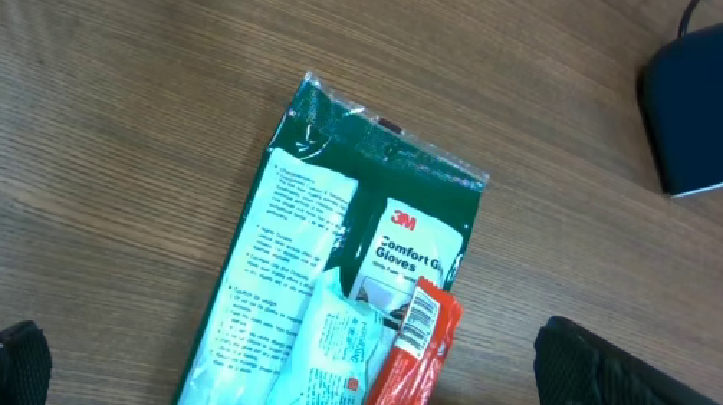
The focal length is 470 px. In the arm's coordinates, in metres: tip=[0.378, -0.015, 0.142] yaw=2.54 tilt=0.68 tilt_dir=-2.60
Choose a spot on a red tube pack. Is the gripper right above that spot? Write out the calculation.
Red tube pack: at (401, 389)
Going straight down, the gripper lands at: (195, 291)
Offset right in the picture ≈ 0.090 m
Offset up in the picture ≈ -0.043 m
Picture right, in the arm's axes = (cos(yaw), sin(yaw)) = (cos(2.54), sin(2.54)) = (-0.824, 0.566)
Picture up, in the arm's axes = (-sin(yaw), cos(yaw)) = (-0.566, -0.824)
Move = offset right × picture right + offset up × picture up = 0.090 × (-0.824, 0.566) + (-0.043) × (-0.566, -0.824) = (-0.050, 0.086) m
Target = tip + move = (0.378, -0.015) + (-0.050, 0.086) = (0.328, 0.071) m
Length of the move = √((-0.050)² + 0.086²) = 0.099 m
Lined up (within 0.02 m)? 0.099 ≥ 0.02, so no
